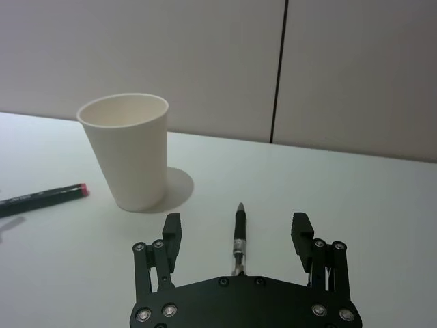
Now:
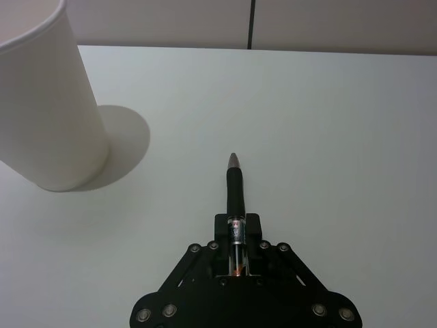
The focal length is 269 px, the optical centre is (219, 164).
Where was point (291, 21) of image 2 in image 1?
[300, 127]
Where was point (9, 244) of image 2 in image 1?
[96, 236]
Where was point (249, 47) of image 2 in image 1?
[271, 140]
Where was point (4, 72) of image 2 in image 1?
[136, 133]
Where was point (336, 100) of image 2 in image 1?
[328, 181]
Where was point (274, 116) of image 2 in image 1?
[280, 186]
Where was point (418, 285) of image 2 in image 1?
[369, 305]
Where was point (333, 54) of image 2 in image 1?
[332, 151]
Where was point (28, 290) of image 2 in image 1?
[103, 262]
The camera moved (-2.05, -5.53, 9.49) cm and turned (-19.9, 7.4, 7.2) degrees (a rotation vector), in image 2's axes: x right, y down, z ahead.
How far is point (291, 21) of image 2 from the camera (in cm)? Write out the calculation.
In image 1: (300, 127)
Lens distortion: small
With the camera's turn undone = (300, 127) rotated by (19.9, -7.4, -7.2) degrees = (259, 16)
Parallax in x = 259 - 291 = -32 px
Pixels from centre = 259 - 219 = 40 px
Depth = (focal length * move right - pixels from centre * move ahead) / parallax = (269 * (-2.05) - 40 * 9.49) / (-32) = (-551.45 - 379.6) / (-32) = -931.05 / (-32) = 29.1 cm
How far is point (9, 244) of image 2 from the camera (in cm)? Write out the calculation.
In image 1: (96, 236)
Lens distortion: small
With the camera's turn undone = (96, 236) rotated by (19.9, -7.4, -7.2) degrees = (62, 160)
Parallax in y = 160 - 244 = -84 px
Pixels from centre = 160 - 164 = -4 px
Depth = (focal length * move down - pixels from centre * move ahead) / parallax = (269 * (-5.53) - (-4) * 9.49) / (-84) = (-1487.57 - (-37.96)) / (-84) = -1449.61 / (-84) = 17.3 cm
